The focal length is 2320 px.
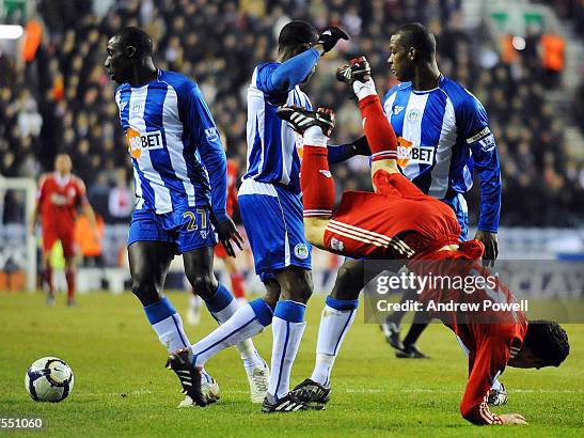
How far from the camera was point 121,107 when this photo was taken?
14999 mm

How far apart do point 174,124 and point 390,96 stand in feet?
6.56

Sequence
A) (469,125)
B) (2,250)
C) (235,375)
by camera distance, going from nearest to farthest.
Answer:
(469,125)
(235,375)
(2,250)

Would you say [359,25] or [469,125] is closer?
[469,125]

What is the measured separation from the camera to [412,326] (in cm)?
2199

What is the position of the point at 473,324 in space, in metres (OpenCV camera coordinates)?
(1.01, 0.59, 12.93)

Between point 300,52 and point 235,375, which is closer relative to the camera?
point 300,52

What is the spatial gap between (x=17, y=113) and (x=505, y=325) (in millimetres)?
32229

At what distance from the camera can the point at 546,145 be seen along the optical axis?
48408 millimetres

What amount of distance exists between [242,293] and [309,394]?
579 inches

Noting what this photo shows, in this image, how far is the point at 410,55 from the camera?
15183mm

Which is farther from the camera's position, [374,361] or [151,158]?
[374,361]

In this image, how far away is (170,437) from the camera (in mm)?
12348

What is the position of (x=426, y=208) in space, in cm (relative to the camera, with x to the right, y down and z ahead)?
(76, -6, 1318)

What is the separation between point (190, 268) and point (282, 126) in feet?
3.59

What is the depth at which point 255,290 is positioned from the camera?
4169cm

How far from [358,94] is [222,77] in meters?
33.4

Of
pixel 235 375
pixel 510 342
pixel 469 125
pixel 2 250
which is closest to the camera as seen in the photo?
pixel 510 342

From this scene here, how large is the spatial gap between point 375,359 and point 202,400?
826cm

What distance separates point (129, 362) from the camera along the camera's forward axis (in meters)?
20.4

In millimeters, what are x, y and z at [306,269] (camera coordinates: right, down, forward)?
(92, 312, 14289)

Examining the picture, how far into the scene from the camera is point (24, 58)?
149ft

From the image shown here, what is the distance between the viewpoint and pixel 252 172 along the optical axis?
47.2ft
